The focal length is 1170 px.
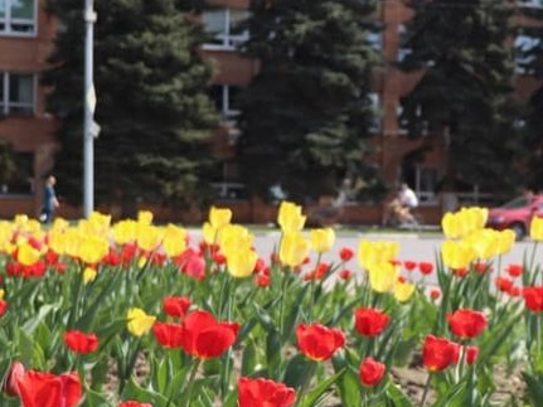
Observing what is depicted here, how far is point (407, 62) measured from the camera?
140ft

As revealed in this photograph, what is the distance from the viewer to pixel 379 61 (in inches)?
1602

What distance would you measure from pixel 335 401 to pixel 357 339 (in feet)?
2.40

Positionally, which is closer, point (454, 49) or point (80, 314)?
point (80, 314)

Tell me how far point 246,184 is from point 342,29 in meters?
6.22

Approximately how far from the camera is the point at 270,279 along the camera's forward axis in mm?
6316

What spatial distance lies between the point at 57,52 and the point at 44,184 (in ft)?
15.6

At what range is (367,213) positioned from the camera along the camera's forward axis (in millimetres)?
44784

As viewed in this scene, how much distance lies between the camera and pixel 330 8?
39.7m

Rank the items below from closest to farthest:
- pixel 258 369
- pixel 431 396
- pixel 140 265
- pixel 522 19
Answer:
pixel 258 369 < pixel 431 396 < pixel 140 265 < pixel 522 19

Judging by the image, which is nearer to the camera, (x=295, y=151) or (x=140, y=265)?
(x=140, y=265)

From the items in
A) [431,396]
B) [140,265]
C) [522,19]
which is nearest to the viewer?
[431,396]

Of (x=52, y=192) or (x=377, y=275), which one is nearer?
(x=377, y=275)

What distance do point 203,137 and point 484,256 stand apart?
32.4 meters

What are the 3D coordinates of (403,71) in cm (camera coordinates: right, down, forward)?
(489, -486, 4321)

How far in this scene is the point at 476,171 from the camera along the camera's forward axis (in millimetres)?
41541

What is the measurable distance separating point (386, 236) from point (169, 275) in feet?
82.8

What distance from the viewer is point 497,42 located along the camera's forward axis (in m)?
42.1

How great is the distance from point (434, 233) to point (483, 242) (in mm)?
32519

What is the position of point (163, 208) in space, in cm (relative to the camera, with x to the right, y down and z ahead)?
(-356, 18, 3893)

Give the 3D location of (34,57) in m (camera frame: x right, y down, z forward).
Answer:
(-8.30, -5.12, 41.99)

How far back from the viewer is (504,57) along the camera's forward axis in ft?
137

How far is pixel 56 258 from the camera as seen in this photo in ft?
22.0
